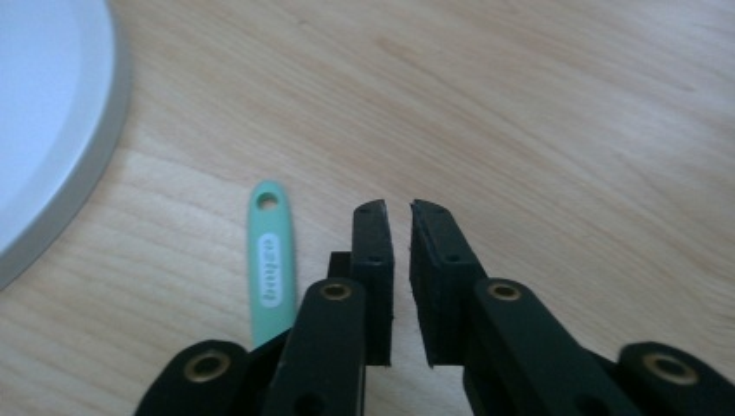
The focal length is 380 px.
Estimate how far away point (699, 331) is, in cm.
13.4
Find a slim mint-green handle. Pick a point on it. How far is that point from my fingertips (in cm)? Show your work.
Where the fingertips would meet: pixel (396, 229), depth ≈ 11.2 cm
Slim mint-green handle: pixel (269, 260), depth ≈ 12.7 cm
Ahead = object depth − fingertip depth = 12.7 − 11.2 = 1.5 cm
Right of the fingertips ≈ -4.2 cm
Down from the fingertips ≈ 1.1 cm
Distance = √(ahead² + right² + down²) = √(1.5² + (-4.2)² + 1.1²) = 4.6 cm
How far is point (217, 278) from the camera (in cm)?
12.6
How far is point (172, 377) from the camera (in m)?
0.06
